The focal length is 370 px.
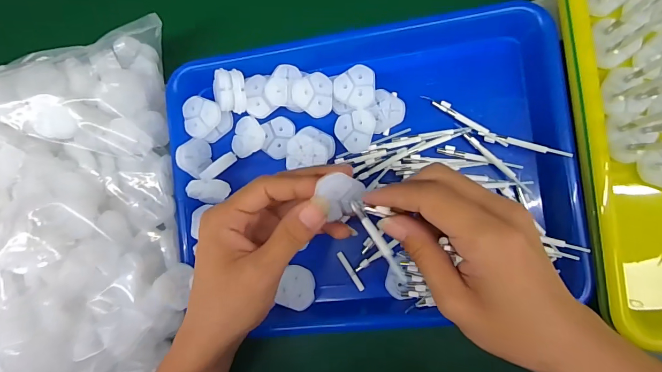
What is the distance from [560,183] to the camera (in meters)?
0.29

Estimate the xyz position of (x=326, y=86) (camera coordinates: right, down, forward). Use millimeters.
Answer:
(-4, -87, 316)

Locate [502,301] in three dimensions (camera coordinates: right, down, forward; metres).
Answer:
(0.084, 0.057, 0.180)

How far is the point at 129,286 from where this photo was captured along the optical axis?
287 millimetres

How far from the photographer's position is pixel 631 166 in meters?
0.28

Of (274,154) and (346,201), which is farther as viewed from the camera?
(274,154)

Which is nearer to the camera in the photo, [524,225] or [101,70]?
[524,225]

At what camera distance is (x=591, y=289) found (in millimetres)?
274

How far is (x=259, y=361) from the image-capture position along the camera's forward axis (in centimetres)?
35.3

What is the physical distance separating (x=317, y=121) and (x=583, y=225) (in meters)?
0.23

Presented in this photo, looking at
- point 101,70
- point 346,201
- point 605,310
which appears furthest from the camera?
point 101,70

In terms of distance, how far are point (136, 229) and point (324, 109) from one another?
0.19 meters

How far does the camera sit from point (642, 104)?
0.902 ft

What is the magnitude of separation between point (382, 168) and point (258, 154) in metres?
0.11

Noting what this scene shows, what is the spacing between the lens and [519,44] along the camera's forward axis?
0.30 m

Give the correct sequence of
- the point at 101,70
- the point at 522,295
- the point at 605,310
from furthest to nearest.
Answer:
1. the point at 101,70
2. the point at 605,310
3. the point at 522,295

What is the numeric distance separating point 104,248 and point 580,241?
367mm

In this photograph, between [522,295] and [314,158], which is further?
[314,158]

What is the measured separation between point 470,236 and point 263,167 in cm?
21.3

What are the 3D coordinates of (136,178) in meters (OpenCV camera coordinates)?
(-0.168, -0.007, 0.315)

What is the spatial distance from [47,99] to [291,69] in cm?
19.2

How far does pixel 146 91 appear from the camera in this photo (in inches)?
12.73

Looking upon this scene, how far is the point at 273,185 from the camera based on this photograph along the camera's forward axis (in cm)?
23.8
